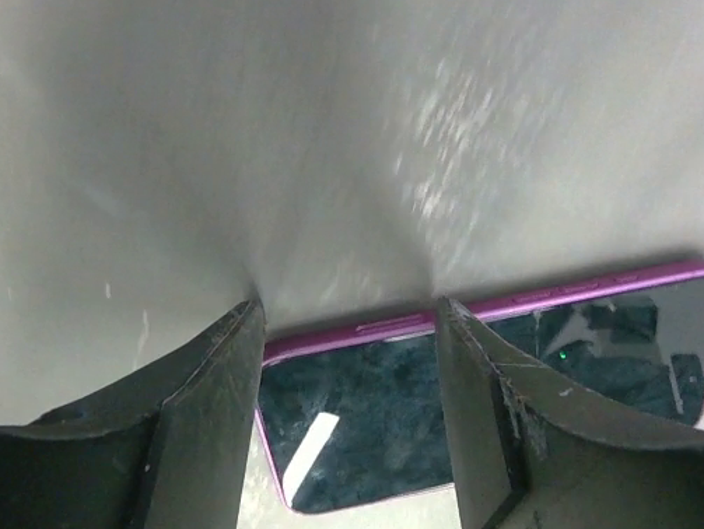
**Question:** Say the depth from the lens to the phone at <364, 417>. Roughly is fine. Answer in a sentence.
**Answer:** The z-distance from the camera to the phone at <364, 417> is 17 cm.

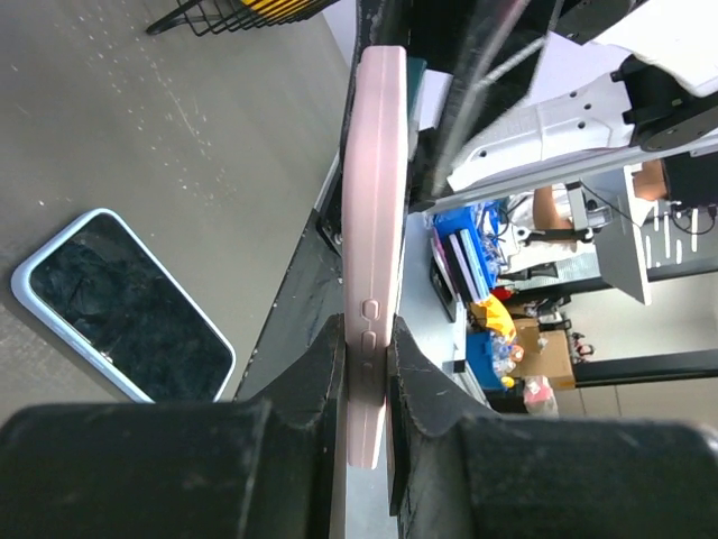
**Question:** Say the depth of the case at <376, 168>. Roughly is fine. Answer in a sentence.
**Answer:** The z-distance from the camera to the case at <376, 168> is 8 cm.

